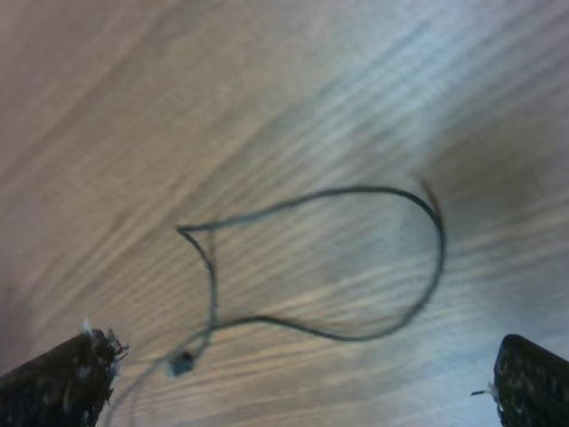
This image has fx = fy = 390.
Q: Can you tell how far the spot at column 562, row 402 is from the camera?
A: 68mm.
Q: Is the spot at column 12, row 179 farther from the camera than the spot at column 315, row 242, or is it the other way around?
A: The spot at column 12, row 179.
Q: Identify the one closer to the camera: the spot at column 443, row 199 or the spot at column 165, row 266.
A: The spot at column 443, row 199.
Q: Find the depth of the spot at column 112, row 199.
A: 331mm.
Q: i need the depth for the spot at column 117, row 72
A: 297mm.
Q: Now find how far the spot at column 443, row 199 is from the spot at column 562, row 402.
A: 169mm.
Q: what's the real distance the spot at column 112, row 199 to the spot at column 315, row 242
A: 181mm.
